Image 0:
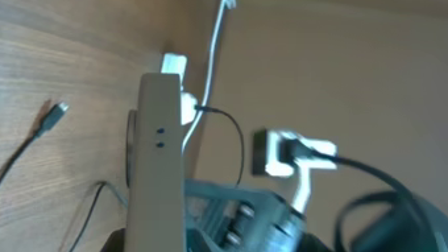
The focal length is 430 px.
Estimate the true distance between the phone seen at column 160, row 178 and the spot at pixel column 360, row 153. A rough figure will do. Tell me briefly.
Around 98 cm, point to point.
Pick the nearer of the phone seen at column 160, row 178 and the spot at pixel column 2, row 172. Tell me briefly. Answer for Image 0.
The closer one is the phone seen at column 160, row 178.
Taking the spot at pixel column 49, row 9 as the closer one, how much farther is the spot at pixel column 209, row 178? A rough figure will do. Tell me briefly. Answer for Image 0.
By about 73 cm.
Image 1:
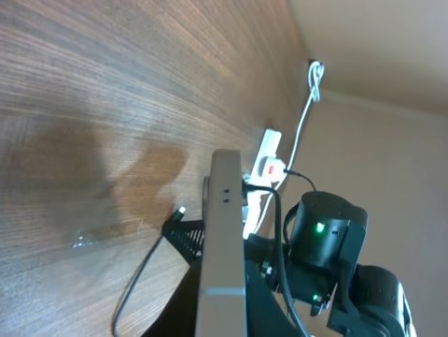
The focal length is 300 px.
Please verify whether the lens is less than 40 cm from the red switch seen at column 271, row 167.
no
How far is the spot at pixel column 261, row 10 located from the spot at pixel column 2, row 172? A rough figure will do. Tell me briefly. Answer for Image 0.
Straight line: 81 cm.
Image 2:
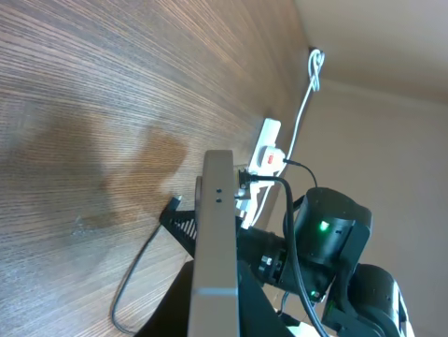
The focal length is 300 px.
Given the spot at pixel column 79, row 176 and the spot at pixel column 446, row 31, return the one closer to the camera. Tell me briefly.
The spot at pixel column 79, row 176 sits closer.
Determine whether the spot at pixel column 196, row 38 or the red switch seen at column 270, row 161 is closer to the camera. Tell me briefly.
The spot at pixel column 196, row 38 is nearer.
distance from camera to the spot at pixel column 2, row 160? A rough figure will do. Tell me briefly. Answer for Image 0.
About 32 cm.
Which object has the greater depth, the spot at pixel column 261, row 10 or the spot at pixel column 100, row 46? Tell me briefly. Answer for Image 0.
I'd go with the spot at pixel column 261, row 10.
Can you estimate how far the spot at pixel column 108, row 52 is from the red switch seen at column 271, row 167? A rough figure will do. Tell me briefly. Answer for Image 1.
It's about 43 cm.
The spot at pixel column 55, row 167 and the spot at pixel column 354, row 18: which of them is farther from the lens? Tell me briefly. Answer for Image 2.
I'd go with the spot at pixel column 354, row 18.
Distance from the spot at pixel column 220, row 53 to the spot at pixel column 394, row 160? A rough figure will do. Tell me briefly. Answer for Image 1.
I'd say 75 cm.
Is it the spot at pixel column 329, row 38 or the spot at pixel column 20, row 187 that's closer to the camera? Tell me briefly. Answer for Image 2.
Closer: the spot at pixel column 20, row 187
